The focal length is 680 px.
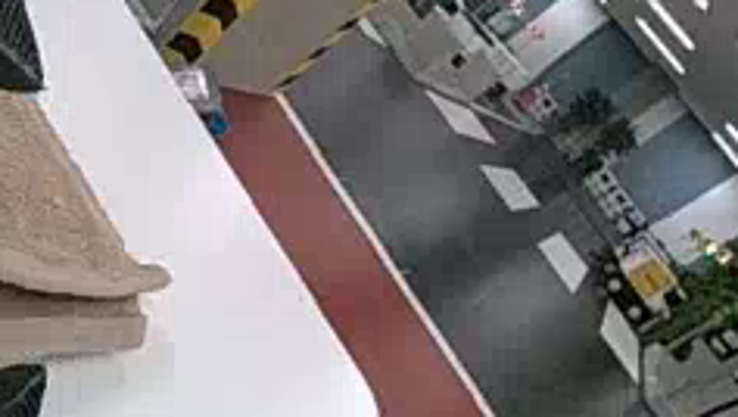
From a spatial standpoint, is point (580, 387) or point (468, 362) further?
point (580, 387)

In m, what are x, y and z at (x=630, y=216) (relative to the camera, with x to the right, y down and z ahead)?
(5.276, 0.170, 14.403)

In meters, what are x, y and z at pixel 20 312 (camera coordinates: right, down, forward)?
(-0.140, 0.042, 0.256)

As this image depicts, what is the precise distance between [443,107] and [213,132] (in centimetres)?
525.6

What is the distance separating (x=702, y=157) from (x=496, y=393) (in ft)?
41.02

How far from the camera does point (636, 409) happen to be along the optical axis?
18.626ft

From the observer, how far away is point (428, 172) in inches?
192.13

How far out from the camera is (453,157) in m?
5.94

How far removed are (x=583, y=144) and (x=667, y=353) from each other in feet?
22.69

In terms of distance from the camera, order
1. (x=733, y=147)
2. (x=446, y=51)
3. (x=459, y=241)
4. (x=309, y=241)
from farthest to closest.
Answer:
(x=733, y=147) → (x=446, y=51) → (x=459, y=241) → (x=309, y=241)

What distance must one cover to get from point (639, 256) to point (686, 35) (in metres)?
3.19

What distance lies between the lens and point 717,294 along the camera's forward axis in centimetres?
823.9

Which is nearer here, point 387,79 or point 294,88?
point 294,88

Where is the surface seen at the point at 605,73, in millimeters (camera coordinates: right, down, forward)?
(4668, -2698, 14113)

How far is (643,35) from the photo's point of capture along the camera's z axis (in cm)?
1211.7

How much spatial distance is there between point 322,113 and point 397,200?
2.093ft

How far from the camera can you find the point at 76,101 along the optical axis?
0.41 metres

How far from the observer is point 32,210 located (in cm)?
29.3

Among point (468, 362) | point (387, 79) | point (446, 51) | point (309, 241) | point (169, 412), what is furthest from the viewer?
point (446, 51)

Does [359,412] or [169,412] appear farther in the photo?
[359,412]

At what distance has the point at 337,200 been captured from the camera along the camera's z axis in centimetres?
308.4

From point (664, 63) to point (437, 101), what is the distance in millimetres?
6985

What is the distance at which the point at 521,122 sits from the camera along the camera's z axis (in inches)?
501.20
